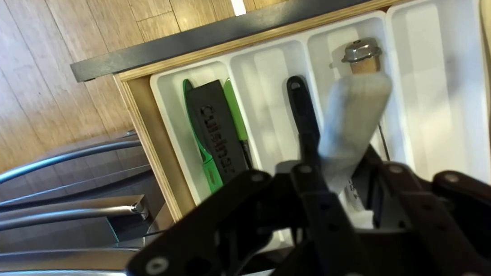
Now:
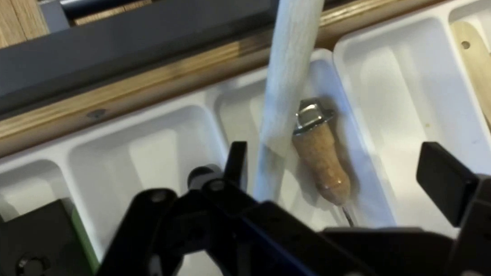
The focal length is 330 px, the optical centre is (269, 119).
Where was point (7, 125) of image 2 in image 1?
[214, 49]
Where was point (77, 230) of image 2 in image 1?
[226, 97]
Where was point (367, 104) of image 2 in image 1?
[407, 43]
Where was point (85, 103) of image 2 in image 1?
[247, 41]
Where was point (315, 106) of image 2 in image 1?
[367, 45]
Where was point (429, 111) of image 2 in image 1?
[451, 53]
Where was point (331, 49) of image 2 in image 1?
[385, 11]
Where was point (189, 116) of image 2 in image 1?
[290, 42]
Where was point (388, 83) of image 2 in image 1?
[426, 30]
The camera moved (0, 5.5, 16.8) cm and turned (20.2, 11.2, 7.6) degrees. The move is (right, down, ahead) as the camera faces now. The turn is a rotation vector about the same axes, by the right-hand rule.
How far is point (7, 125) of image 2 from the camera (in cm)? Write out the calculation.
Same point in image 1: (214, 49)
Lens distortion: small
Corrected for the turn = (214, 49) rotated by (-20.2, -11.2, -7.6) degrees = (143, 179)
Disparity in x = 143 − 7 = 136 px
Pixels from centre = 143 − 269 = -126 px
Depth = (focal length × move right − pixels from centre × move ahead) ÷ disparity = (330 × 0 − (-126) × 16.8) ÷ 136 = (0 − (-2116.8)) ÷ 136 = 2116.8 ÷ 136 = 15.6 cm
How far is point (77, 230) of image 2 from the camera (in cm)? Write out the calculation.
Same point in image 1: (226, 97)
Lens distortion: small
Corrected for the turn = (226, 97) rotated by (-20.2, -11.2, -7.6) degrees = (159, 229)
Disparity in x = 159 − 77 = 82 px
Pixels from centre = 159 − 269 = -110 px
Depth = (focal length × move right − pixels from centre × move ahead) ÷ disparity = (330 × 0 − (-110) × 16.8) ÷ 82 = (0 − (-1848)) ÷ 82 = 1848 ÷ 82 = 22.5 cm
